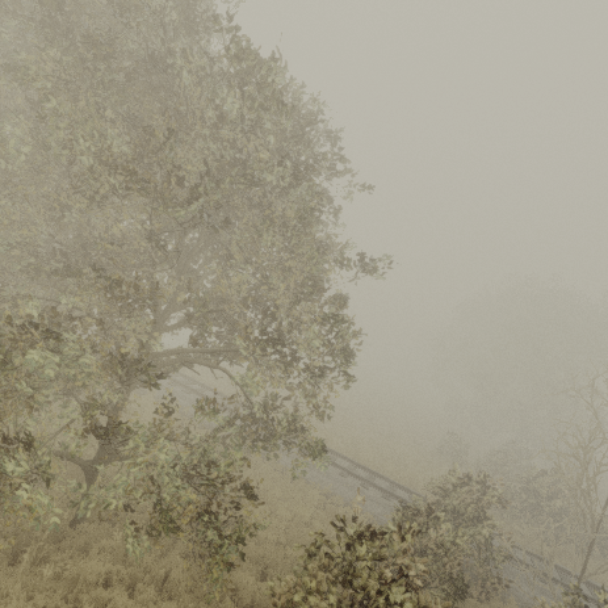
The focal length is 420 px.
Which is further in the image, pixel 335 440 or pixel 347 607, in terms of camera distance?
pixel 335 440

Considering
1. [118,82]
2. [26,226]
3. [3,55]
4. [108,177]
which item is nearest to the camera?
[108,177]

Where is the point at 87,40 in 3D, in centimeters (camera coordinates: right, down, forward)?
(-358, -439, 683)

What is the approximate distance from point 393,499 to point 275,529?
22.6 feet

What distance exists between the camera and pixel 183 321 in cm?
1035

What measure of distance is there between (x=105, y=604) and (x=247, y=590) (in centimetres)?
295

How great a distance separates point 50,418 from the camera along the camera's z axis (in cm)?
1004

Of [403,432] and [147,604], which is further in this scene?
[403,432]

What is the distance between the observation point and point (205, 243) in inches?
409

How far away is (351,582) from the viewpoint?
760 cm

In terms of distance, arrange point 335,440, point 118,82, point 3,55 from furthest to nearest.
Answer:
point 335,440 > point 3,55 > point 118,82

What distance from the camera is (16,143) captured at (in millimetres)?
6972

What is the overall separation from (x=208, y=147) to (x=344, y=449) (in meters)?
18.6

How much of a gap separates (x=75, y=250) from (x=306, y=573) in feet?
28.9

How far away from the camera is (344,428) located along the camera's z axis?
1102 inches

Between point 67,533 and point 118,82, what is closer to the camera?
point 118,82

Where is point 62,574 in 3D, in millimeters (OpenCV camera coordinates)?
(-4836, 5403, 9033)

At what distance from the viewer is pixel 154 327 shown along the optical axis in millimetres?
10343

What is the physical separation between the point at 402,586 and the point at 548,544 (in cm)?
1780

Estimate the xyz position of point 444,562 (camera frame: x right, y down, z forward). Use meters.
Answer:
(3.46, 6.27, 10.57)
